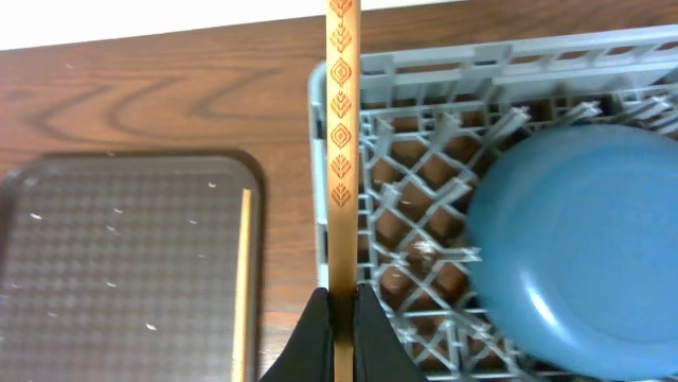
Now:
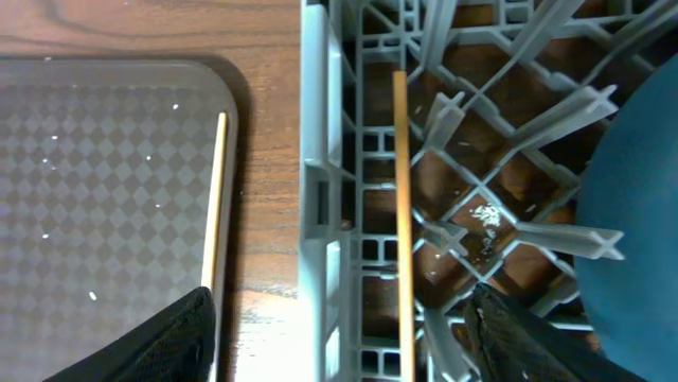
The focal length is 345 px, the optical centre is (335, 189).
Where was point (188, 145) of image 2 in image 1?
[222, 213]
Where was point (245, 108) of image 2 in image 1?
[263, 185]
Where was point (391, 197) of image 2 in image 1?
[364, 239]
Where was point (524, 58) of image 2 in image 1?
[435, 151]
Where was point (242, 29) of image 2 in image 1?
[257, 132]
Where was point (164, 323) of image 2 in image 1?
on the gripper
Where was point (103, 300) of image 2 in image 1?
[159, 330]
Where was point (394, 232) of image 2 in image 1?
[368, 261]
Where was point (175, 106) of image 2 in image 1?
[213, 186]
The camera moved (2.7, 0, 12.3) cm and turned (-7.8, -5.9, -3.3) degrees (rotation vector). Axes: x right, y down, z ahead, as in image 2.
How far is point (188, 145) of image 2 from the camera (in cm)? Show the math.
In image 1: (222, 213)
Lens distortion: small
Corrected for the turn = (222, 213) rotated by (7.8, 5.9, 3.3) degrees = (260, 161)
Shift in x = 260 - 188 = 72 px
Pixels from centre = 260 - 335 = -75 px
Depth = (focal length · move right - pixels from centre · move ahead) / shift = (345 · 2.7 - (-75) · 12.3) / 72 = (931.5 - (-922.5)) / 72 = 1854 / 72 = 25.8 cm
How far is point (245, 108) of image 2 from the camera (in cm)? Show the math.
In image 1: (263, 185)
Lens distortion: small
Corrected for the turn = (263, 185) rotated by (7.8, 5.9, 3.3) degrees = (301, 135)
Shift in x = 301 - 245 = 56 px
Pixels from centre = 301 - 335 = -34 px
Depth = (focal length · move right - pixels from centre · move ahead) / shift = (345 · 2.7 - (-34) · 12.3) / 56 = (931.5 - (-418.2)) / 56 = 1349.7 / 56 = 24.1 cm
